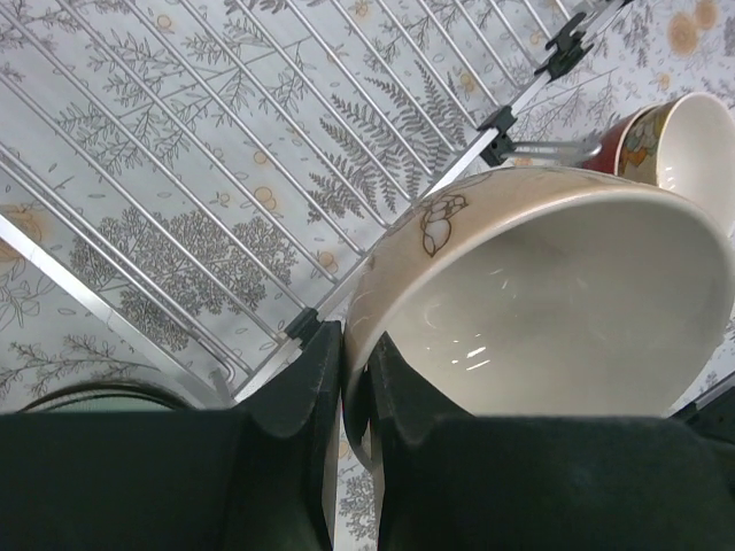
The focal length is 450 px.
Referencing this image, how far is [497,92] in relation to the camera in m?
0.355

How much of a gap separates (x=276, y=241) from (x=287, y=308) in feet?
0.148

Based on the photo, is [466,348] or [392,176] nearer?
[466,348]

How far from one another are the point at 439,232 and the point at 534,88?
0.229 meters

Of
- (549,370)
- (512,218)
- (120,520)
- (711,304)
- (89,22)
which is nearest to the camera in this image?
(120,520)

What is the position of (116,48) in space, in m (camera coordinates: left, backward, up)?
(0.142, -0.262, 0.136)

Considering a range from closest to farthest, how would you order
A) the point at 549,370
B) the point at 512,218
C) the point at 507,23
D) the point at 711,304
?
the point at 512,218 → the point at 711,304 → the point at 549,370 → the point at 507,23

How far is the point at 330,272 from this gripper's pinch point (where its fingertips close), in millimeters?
165

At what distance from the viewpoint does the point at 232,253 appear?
0.289m

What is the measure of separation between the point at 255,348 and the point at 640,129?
0.303 m

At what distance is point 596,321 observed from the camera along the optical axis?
0.534 ft

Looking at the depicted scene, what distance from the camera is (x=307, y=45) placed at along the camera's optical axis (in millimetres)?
301

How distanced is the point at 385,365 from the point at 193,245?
0.213m

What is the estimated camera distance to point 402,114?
32.7 centimetres

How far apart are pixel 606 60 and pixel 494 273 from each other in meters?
0.341

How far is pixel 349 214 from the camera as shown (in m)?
0.316

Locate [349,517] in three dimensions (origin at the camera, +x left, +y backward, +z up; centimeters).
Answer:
(0.6, -32.4, -17.2)

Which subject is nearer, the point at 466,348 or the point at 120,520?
the point at 120,520

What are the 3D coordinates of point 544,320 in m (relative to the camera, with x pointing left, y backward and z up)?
(-0.071, -0.171, -0.016)

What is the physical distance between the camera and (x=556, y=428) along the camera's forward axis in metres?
0.033

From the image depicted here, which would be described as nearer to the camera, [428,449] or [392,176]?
[428,449]

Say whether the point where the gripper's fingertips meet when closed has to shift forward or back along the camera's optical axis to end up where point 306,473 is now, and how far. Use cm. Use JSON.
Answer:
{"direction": "back", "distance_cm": 9.1}

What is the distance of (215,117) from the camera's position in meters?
0.282

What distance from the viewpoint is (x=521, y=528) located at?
29 mm

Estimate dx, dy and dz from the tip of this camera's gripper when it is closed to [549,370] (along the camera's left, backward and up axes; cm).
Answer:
(-7.4, -2.2, -1.7)

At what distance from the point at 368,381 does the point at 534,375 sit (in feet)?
0.296

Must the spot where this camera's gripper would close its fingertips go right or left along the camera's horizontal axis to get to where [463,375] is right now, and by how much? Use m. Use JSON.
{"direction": "right", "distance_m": 0.042}
